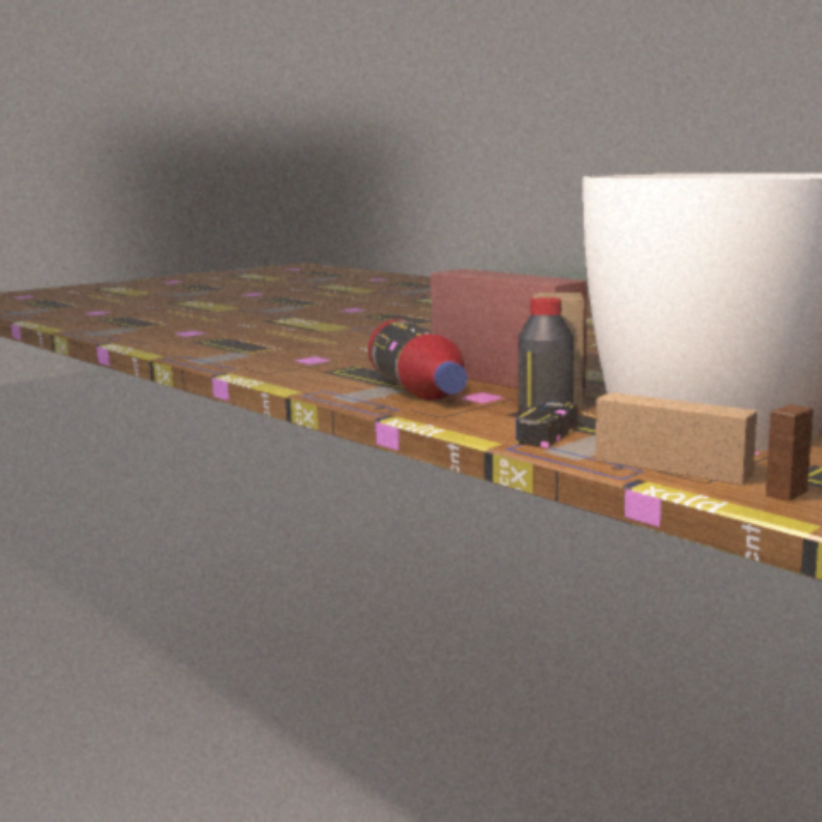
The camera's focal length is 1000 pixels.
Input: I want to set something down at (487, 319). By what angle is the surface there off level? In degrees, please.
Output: 90
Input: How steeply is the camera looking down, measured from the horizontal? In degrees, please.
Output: 14
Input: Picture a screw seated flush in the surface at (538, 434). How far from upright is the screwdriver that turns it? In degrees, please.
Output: 90
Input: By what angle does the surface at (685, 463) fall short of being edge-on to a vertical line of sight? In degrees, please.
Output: 0
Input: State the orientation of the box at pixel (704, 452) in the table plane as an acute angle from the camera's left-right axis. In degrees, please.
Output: 37
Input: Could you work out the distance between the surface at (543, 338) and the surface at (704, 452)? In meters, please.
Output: 0.22
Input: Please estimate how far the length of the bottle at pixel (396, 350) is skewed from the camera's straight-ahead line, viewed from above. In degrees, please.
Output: 18
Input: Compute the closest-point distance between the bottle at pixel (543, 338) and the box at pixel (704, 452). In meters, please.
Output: 0.11
